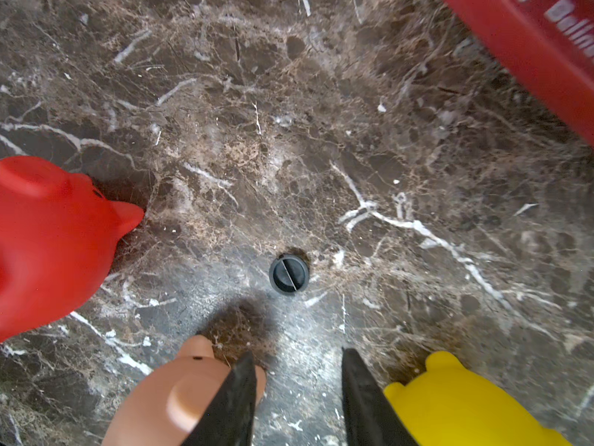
**Point [82, 132] to point [533, 234], how far?
A: 404 mm
B: 192 mm
C: 279 mm**
A

**So how far away from us is point [357, 295] in this picture?
A: 220 mm
B: 125 mm**
A

**How far back from point [533, 234] is point [160, 333] along the optical axis?
A: 79 mm
B: 48 mm**
B

**please estimate depth for point [375, 40]
A: 198 mm
B: 80 mm
C: 313 mm
D: 126 mm**
A

